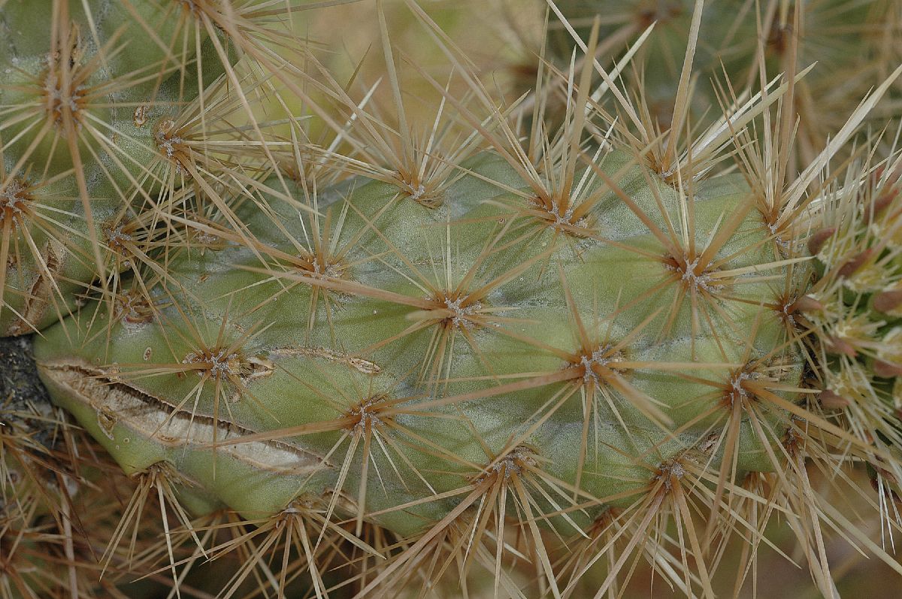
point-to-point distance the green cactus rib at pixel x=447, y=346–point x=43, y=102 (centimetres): 6.6
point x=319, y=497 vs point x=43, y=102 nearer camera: point x=43, y=102
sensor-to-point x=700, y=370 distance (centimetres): 17.7
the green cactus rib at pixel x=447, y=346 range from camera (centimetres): 18.2
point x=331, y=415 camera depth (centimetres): 18.6
